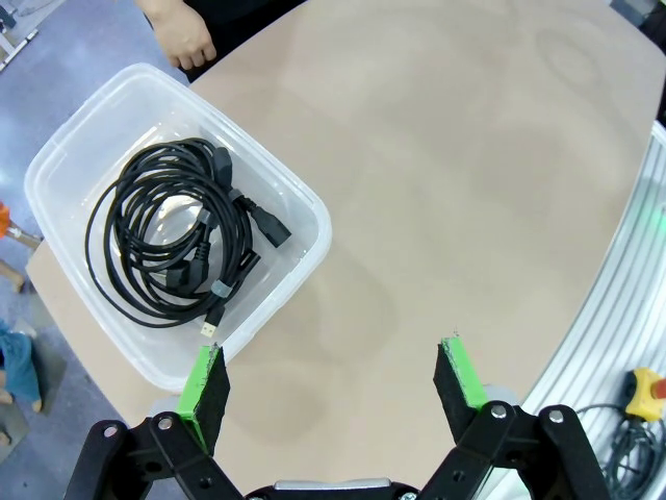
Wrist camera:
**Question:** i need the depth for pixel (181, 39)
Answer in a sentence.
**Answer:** Pixel (181, 39) lies at roughly 495 millimetres from the camera.

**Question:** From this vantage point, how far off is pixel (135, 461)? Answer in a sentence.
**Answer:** Pixel (135, 461) sits 83 millimetres from the camera.

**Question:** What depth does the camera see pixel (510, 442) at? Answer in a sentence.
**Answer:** Relative to the camera, pixel (510, 442) sits at a depth of 87 millimetres.

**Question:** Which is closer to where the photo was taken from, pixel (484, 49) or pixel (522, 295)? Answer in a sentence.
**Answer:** Comparing pixel (484, 49) with pixel (522, 295), the nearer to the camera is pixel (522, 295).

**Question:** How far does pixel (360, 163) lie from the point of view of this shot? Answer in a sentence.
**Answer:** Along the camera's viewing axis, pixel (360, 163) is 447 millimetres out.

